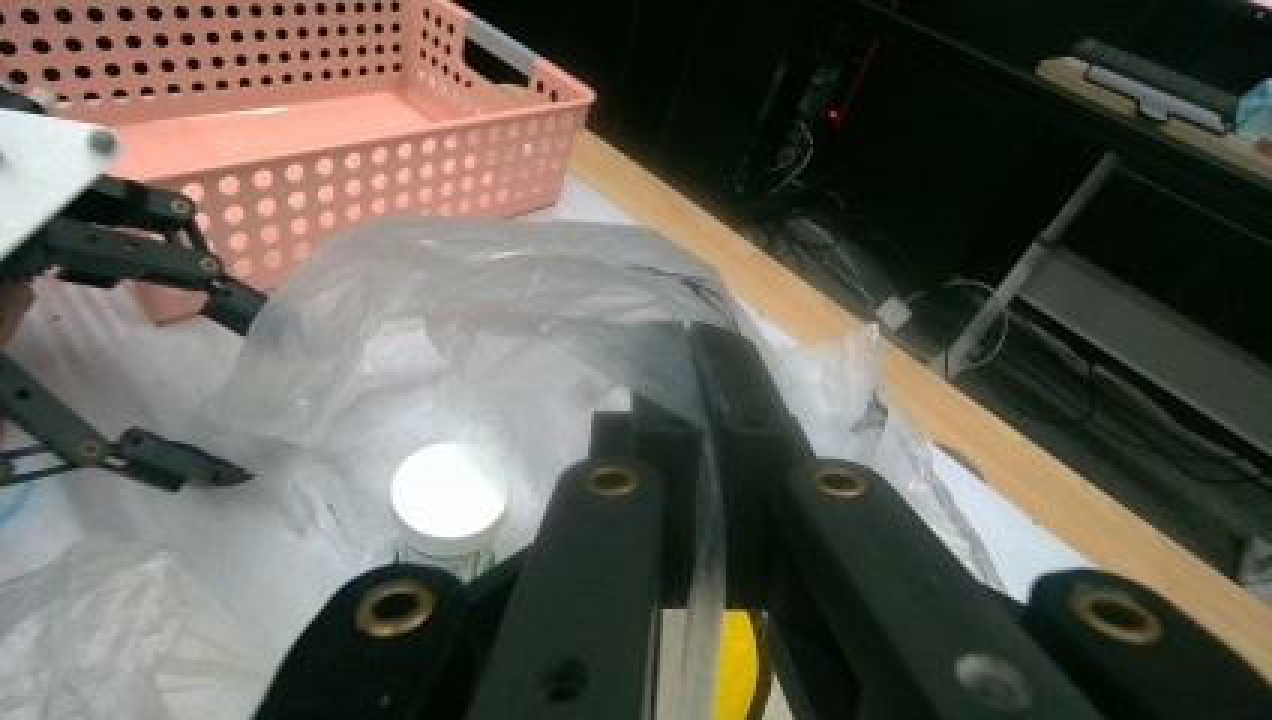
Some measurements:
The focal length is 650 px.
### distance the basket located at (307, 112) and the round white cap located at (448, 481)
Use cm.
Around 38.8 cm.

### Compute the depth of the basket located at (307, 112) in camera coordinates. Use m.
Around 0.483 m.

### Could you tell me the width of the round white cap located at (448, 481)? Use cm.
Around 3.6 cm.

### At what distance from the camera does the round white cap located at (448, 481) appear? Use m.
Around 0.225 m.

